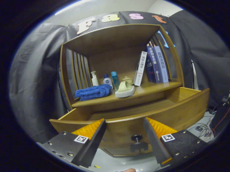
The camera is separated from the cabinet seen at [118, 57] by 62.1 cm.
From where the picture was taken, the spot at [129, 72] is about 62.4 cm away.
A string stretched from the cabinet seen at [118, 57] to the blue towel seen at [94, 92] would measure 42.7 cm.
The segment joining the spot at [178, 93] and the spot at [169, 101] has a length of 9.7 cm.
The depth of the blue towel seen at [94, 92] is 35.9 cm.
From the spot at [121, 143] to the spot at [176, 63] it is 40.8 cm.
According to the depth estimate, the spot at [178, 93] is 26.6 cm from the camera.
